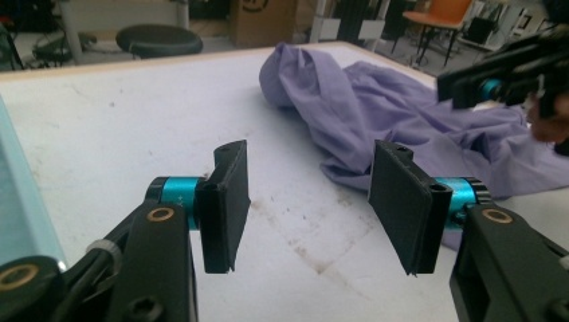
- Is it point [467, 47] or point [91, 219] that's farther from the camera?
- point [467, 47]
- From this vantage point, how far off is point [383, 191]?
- approx. 0.106 m
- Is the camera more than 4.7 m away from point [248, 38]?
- no
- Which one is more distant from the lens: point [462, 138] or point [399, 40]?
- point [399, 40]
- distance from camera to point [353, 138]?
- approx. 0.262 m
